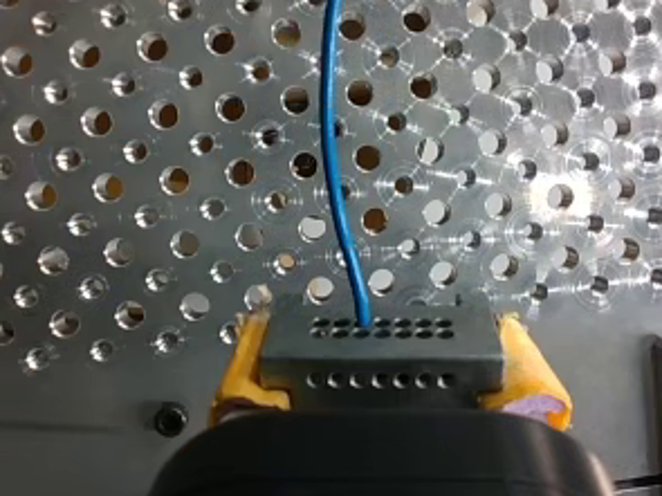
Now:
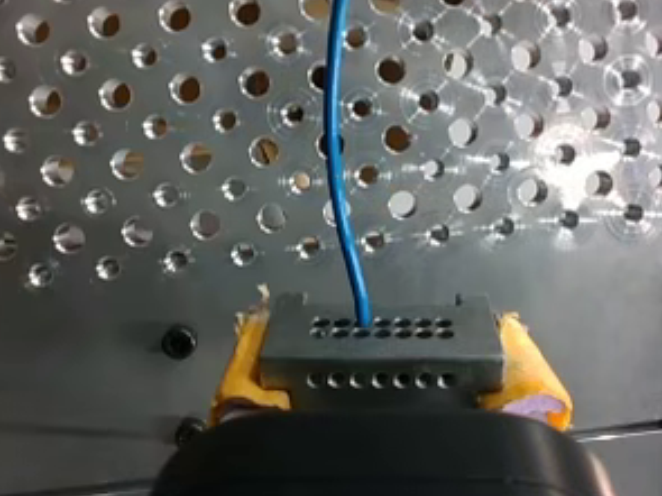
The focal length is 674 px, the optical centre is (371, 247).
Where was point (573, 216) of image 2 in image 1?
[543, 288]
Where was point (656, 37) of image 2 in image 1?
[616, 121]
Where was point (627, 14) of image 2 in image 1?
[585, 102]
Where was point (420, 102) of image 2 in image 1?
[396, 186]
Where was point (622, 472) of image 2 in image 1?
out of view
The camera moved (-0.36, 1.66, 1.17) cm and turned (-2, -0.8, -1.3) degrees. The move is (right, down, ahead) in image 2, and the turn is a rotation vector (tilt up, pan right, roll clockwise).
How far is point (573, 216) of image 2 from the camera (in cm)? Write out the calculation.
In image 1: (543, 288)
Lens distortion: small
Corrected for the turn = (543, 288) rotated by (2, 0.8, 1.3) degrees = (552, 269)
Parallax in y = 269 − 216 = 53 px
Pixels from centre = 269 − 247 = 22 px
Depth = (focal length × move down − pixels from centre × move ahead) ÷ parallax = (674 × 1.66 − 22 × 1.17) ÷ 53 = (1118.84 − 25.74) ÷ 53 = 1093.1 ÷ 53 = 20.6 cm
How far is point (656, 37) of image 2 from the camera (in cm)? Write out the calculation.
In image 1: (616, 121)
Lens distortion: small
Corrected for the turn = (616, 121) rotated by (2, 0.8, 1.3) degrees = (632, 102)
Parallax in y = 102 − 37 = 65 px
Pixels from centre = 102 − 247 = -145 px
Depth = (focal length × move down − pixels from centre × move ahead) ÷ parallax = (674 × 1.66 − (-145) × 1.17) ÷ 65 = (1118.84 − (-169.65)) ÷ 65 = 1288.49 ÷ 65 = 19.8 cm
